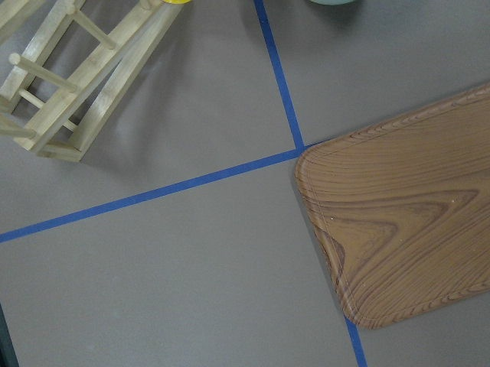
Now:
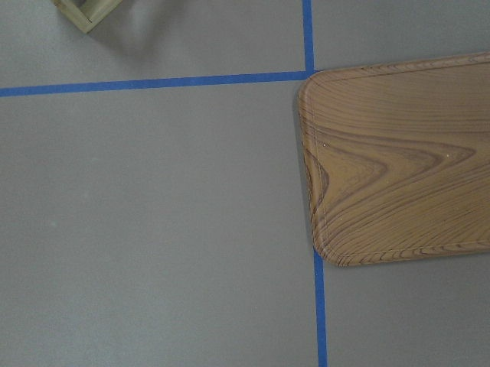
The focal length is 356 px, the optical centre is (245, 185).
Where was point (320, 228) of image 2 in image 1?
[346, 298]
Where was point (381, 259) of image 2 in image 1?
[412, 314]
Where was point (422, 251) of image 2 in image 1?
[449, 298]
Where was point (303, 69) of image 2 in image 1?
[294, 147]
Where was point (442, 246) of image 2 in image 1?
[467, 289]
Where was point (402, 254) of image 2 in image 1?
[431, 305]
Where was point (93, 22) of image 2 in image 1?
[82, 151]
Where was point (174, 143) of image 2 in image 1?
[187, 246]
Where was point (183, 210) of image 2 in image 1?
[211, 308]
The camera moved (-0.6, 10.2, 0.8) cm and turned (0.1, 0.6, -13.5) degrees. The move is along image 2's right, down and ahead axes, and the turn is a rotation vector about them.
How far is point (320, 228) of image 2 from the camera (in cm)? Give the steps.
Match in image 1: (346, 298)
Lens distortion: small
Without the rotation = (346, 298) rotated by (-0.1, -0.6, 13.5) degrees = (313, 318)
Disparity in y = 318 − 228 = 90 px
Pixels from centre = 318 − 185 = 133 px
Depth = (focal length × move down − pixels from centre × move ahead) / disparity = (356 × 10.2 − 133 × 0.8) / 90 = (3631.2 − 106.4) / 90 = 3524.8 / 90 = 39.2 cm
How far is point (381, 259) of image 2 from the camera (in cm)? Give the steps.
Match in image 1: (412, 314)
Lens distortion: small
Without the rotation = (412, 314) rotated by (-0.1, -0.6, 13.5) degrees = (373, 349)
Disparity in y = 349 − 259 = 90 px
Pixels from centre = 349 − 185 = 164 px
Depth = (focal length × move down − pixels from centre × move ahead) / disparity = (356 × 10.2 − 164 × 0.8) / 90 = (3631.2 − 131.2) / 90 = 3500 / 90 = 38.9 cm
